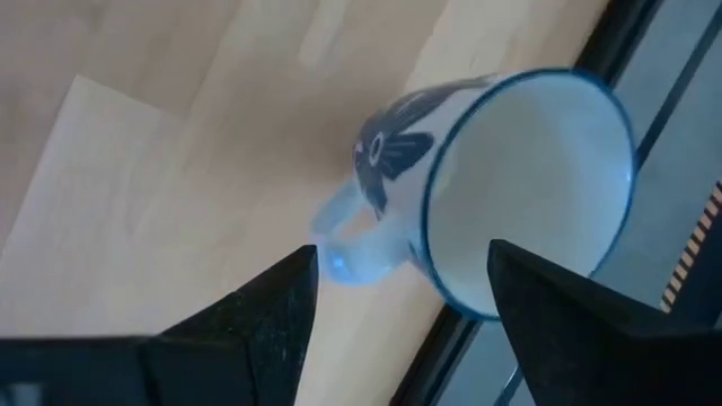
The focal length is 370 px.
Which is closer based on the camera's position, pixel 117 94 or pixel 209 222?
pixel 117 94

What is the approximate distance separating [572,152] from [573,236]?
0.03 metres

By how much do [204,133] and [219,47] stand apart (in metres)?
0.04

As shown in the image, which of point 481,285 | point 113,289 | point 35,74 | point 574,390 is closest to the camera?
point 574,390

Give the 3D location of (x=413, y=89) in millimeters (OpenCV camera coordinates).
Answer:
(30, -64, 202)

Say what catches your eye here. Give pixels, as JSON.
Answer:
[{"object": "mug", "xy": [509, 193]}]

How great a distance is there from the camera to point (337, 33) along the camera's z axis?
0.18 m

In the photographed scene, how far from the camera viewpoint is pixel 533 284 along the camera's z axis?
0.252ft

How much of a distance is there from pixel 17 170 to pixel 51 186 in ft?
0.04

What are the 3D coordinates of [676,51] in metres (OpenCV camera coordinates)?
(0.219, -0.105, 0.248)

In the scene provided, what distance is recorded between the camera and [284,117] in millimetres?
185

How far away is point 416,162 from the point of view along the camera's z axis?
4.71 inches

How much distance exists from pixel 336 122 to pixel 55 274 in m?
0.16

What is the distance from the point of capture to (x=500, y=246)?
0.10 metres

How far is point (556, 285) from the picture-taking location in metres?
0.07

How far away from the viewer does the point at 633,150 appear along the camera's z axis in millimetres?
122

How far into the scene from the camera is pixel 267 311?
6.8 centimetres

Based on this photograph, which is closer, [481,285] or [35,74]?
[481,285]
